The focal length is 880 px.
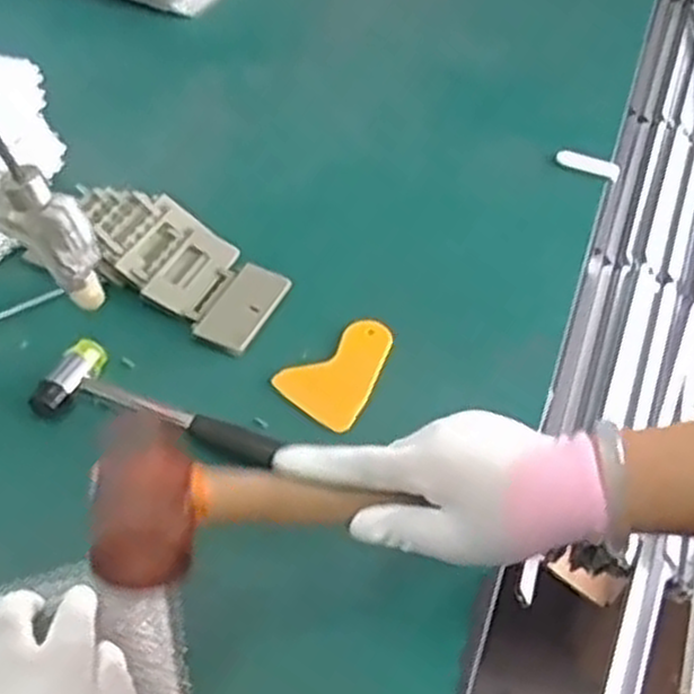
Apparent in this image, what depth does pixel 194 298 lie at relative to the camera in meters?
0.706

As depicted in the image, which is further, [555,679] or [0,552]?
[555,679]

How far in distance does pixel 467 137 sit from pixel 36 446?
49.2cm

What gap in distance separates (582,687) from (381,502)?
83.5 centimetres

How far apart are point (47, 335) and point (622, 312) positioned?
21.91 inches

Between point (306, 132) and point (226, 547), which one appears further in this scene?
point (306, 132)

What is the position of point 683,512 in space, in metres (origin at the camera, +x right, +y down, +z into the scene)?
(0.180, 0.089, 0.454)

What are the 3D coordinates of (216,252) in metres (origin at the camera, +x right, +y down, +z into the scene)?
(-0.106, -0.077, 0.742)

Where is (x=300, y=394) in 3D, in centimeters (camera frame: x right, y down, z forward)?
(-3.3, 3.5, 65.1)

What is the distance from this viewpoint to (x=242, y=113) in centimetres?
89.3

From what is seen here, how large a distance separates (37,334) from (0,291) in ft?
0.208

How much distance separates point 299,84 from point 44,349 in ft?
1.262

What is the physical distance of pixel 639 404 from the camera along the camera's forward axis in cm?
89.0

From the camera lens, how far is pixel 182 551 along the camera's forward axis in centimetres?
42.2

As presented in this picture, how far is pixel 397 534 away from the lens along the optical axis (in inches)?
18.38

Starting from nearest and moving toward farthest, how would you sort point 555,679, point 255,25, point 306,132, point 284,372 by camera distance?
point 284,372 → point 306,132 → point 255,25 → point 555,679

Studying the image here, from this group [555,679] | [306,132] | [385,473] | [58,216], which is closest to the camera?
[58,216]

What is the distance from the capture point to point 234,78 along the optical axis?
925mm

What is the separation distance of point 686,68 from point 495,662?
86.2cm

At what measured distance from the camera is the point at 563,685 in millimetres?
1166

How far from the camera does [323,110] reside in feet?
2.856

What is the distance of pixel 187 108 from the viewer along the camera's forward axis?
922 millimetres

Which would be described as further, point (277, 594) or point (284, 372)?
point (284, 372)
